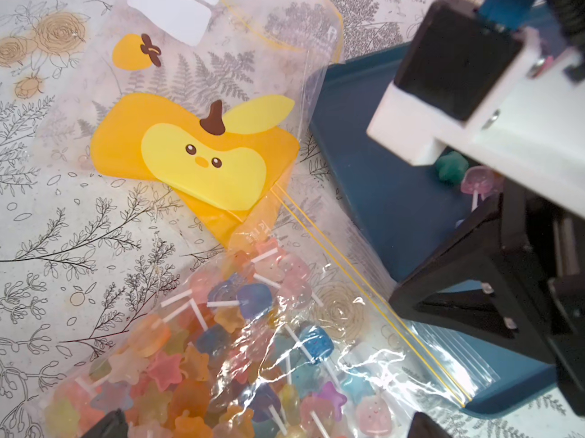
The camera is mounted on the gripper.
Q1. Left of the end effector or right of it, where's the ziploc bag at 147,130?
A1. left

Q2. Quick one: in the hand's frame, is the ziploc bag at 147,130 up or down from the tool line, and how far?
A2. up by 6.6cm

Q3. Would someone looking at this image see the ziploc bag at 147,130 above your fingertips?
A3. yes

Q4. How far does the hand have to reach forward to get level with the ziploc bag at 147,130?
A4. about 14.1cm

